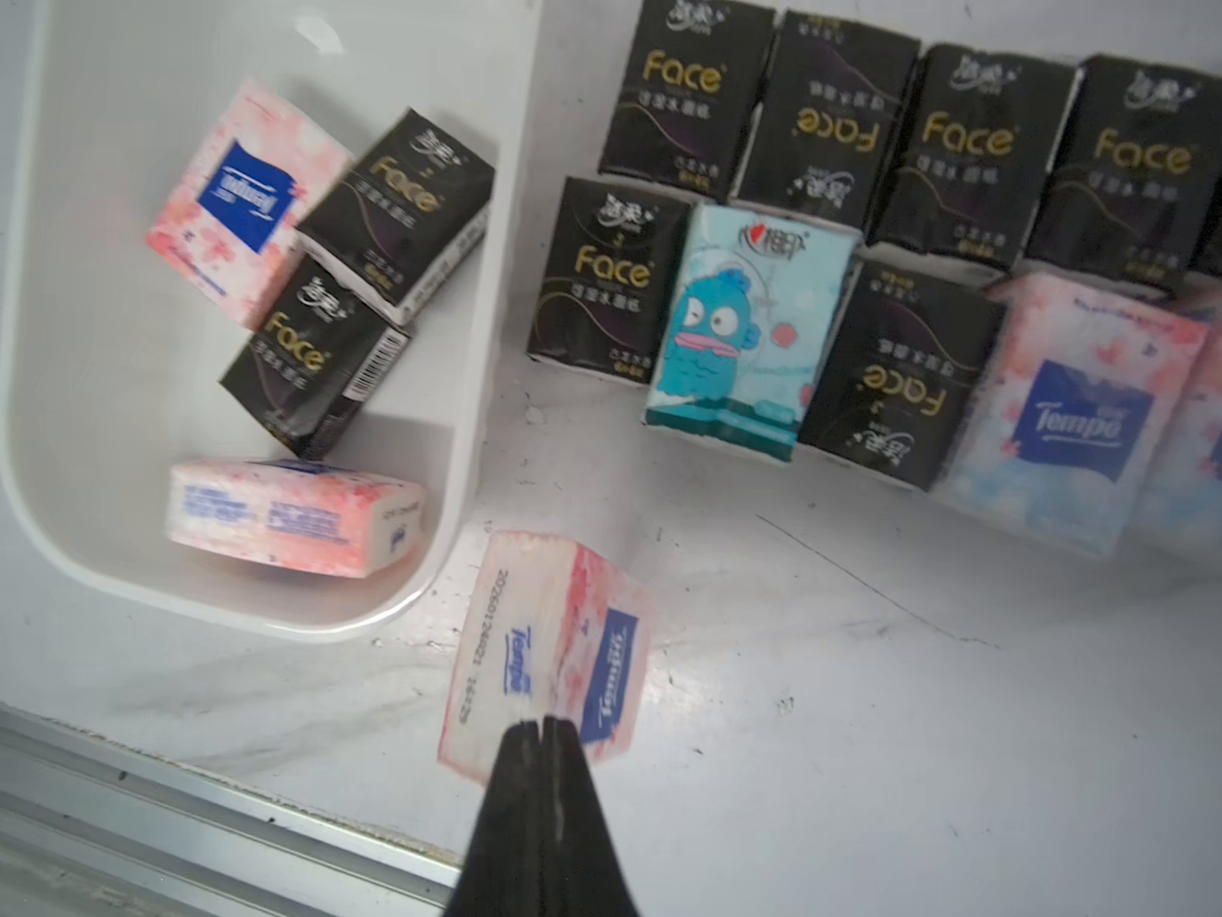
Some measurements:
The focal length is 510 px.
Can you tell how far the black soft tissue packets at (684, 95) is from the camera (mm)? Return JSON.
Answer:
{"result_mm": 180}
Give me the depth of the shallow white plastic box at (17, 317). Use mm. Return JSON.
Answer:
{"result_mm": 175}
Let's figure out how wide the teal cartoon-fish packet at (739, 335) is. Use mm. Return JSON.
Answer:
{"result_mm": 53}
Find the real distance, not the image one, between the black soft tissue packets at (684, 95) and the shallow white plastic box at (17, 317). Use mm. Return JSON.
Answer:
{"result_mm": 241}
what depth is the teal cartoon-fish packet at (739, 335) at
Use mm. Return JSON.
Answer:
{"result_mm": 172}
